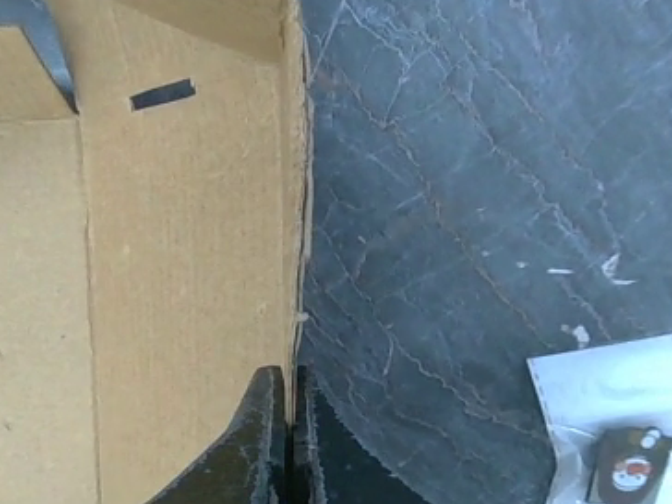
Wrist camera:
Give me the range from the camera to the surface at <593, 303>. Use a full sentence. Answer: From where the picture was taken, the surface at <593, 303> is about 24.5 cm away.
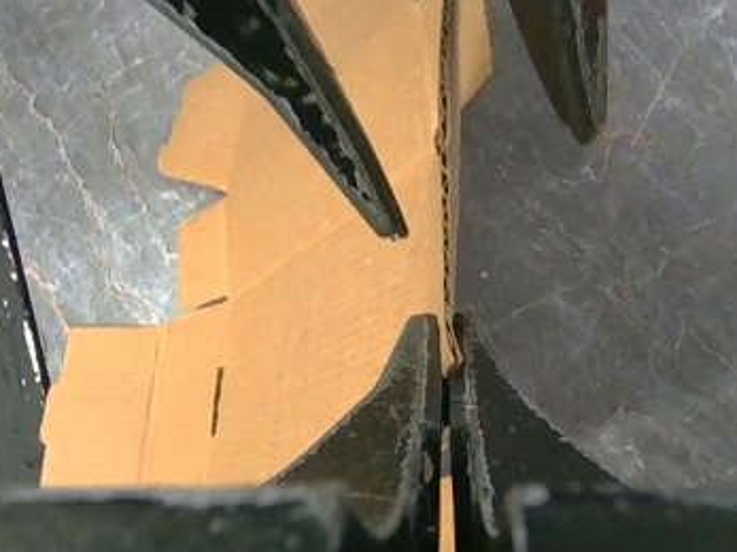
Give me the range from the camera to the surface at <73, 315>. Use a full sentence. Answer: From where the picture was taken, the surface at <73, 315> is about 43.2 cm away.
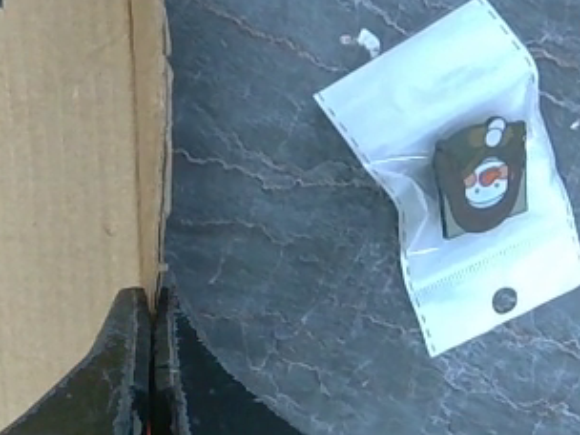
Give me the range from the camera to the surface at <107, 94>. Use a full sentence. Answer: From where the picture was taken, the surface at <107, 94> is about 16.9 cm away.
